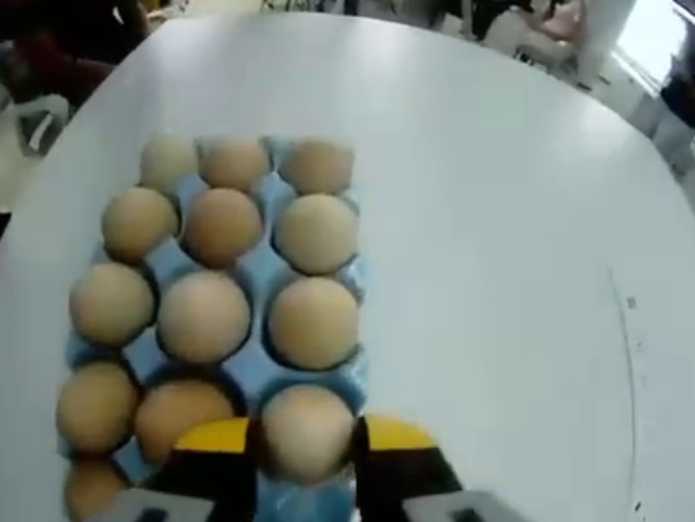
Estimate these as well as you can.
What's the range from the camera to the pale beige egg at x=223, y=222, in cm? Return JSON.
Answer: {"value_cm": 13.9}
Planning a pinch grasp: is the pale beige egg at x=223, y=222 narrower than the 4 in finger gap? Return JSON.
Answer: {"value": true}
